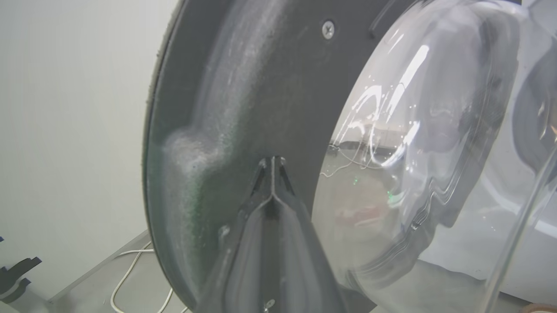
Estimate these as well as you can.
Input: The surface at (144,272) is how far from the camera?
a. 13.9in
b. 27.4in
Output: b
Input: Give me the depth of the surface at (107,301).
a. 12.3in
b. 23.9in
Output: b
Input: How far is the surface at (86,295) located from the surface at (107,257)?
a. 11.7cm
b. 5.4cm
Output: a
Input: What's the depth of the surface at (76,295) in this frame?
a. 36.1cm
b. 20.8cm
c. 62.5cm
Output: c
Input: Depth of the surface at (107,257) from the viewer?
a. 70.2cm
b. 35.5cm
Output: a
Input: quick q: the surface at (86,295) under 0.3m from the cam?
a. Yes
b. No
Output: b
